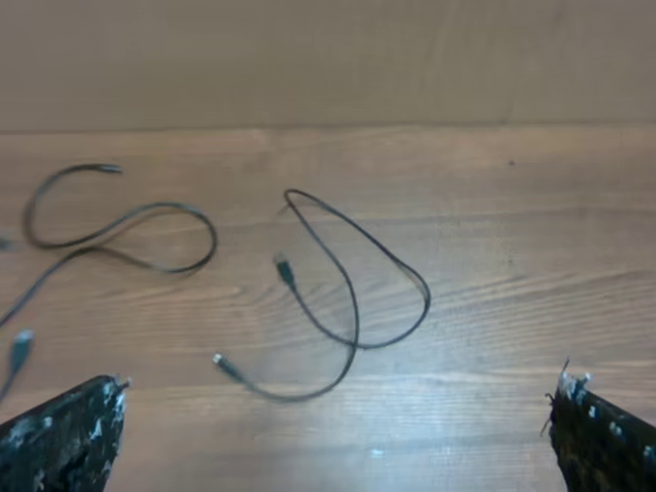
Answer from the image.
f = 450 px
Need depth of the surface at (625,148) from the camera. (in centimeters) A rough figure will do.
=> approximately 67 centimeters
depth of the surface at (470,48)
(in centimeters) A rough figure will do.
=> approximately 56 centimeters
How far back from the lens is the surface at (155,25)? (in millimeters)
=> approximately 518 millimeters
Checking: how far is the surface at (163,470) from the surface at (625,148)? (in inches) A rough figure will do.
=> approximately 31 inches
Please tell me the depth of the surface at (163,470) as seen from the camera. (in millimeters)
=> approximately 476 millimeters
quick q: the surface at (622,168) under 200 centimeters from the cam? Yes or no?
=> yes
